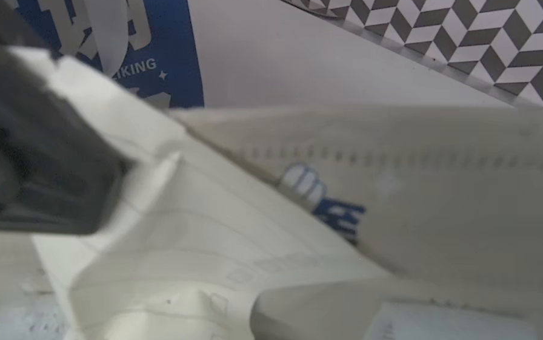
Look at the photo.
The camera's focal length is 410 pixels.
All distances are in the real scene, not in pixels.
The spot at (366, 62) lies at a distance from the spot at (17, 187) of about 475 millimetres.
The camera is separated from the spot at (59, 85) by 54 millimetres.
Relative to the camera, the spot at (293, 8) sits at a depth of 514 millimetres.
From the camera's viewpoint, the closer of the spot at (17, 187) and the spot at (486, 90) is the spot at (17, 187).
Looking at the spot at (366, 62) and the spot at (506, 10), the camera sits closer to the spot at (506, 10).
